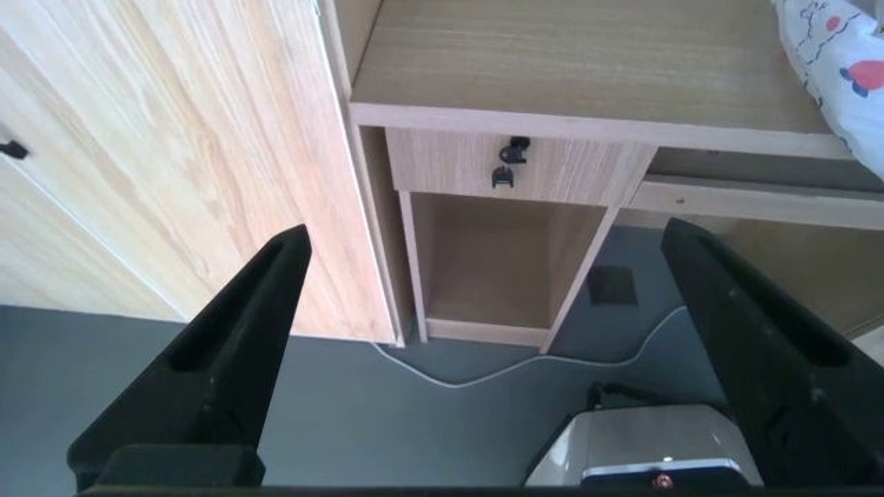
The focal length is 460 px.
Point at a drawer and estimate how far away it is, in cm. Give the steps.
Location: (587, 173)
Endpoints: (391, 159), (643, 176)
Size in pixels = sqrt((643 - 391)^2 + (176 - 159)^2) = 253 px
Physical size: about 29.0 cm
Distance = focal length * physical size / size in pixels = 460 * 29.0 / 253 = 52.7 cm
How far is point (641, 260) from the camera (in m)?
1.175
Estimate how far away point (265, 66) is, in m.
0.422
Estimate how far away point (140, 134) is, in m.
0.515
